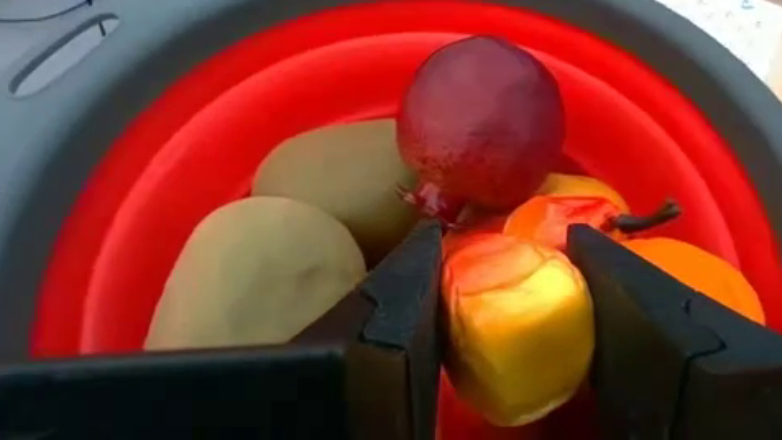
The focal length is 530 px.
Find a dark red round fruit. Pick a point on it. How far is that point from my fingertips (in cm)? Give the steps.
Where the fingertips would meet: pixel (508, 242), depth ~ 11.0 cm
Dark red round fruit: pixel (482, 119), depth ~ 13.1 cm
Ahead = object depth - fingertip depth = 13.1 - 11.0 = 2.1 cm
Right of the fingertips ~ -0.4 cm
Down from the fingertips ~ -2.7 cm
Straight-line distance = sqrt(ahead**2 + right**2 + down**2) = sqrt(2.1**2 + (-0.4)**2 + (-2.7)**2) = 3.4 cm
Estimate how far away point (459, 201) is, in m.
0.131
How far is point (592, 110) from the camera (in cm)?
18.0
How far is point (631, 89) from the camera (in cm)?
17.2
